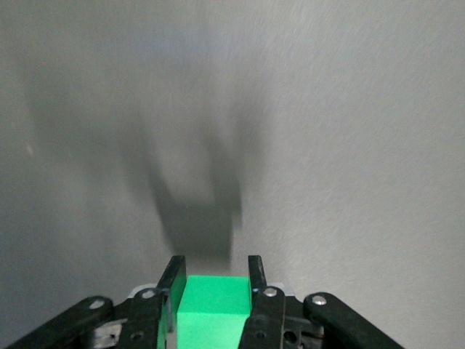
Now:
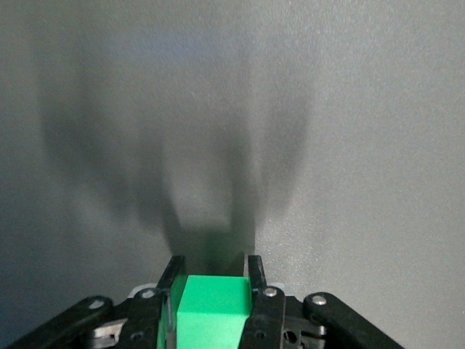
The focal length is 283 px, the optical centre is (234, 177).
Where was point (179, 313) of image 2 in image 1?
moved
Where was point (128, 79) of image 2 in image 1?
[142, 256]
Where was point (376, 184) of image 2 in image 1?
[342, 293]
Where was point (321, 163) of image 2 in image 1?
[296, 286]
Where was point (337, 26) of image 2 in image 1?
[286, 198]
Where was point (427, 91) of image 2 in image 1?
[365, 226]
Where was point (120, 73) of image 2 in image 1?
[136, 253]
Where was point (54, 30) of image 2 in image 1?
[84, 235]
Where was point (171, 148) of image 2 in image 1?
hidden
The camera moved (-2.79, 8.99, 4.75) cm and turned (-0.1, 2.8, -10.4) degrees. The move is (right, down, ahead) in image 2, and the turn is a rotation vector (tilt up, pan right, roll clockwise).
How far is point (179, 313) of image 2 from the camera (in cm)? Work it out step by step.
Match in image 1: it moved, so can't triangulate
Depth ≈ 12.5 cm
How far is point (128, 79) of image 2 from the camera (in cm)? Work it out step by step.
Match in image 1: (142, 256)
Lens distortion: small
With the camera's turn undone = (142, 256) rotated by (0.1, -2.8, 10.4) degrees = (114, 237)
Disparity in y = 237 - 79 = 158 px
Pixels from centre = 237 - 177 = 60 px
Depth = (focal length × move down - pixels from centre × move ahead) / disparity = (283 × 8.99 - 60 × 4.75) / 158 = (2544.17 - 285) / 158 = 2259.17 / 158 = 14.3 cm
